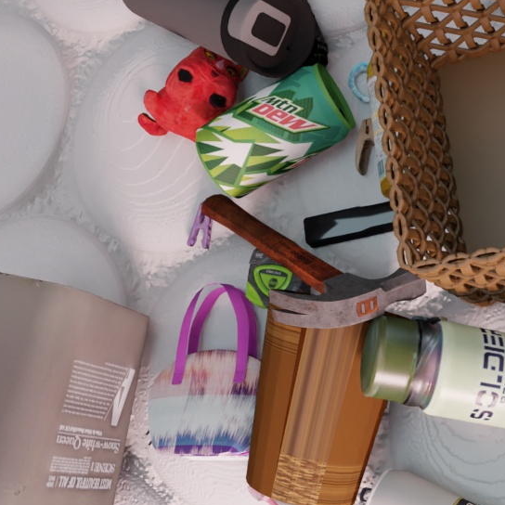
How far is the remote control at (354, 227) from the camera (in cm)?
83.4
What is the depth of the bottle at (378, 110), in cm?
81.9
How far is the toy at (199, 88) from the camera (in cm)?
91.8
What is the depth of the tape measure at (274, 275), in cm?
84.2
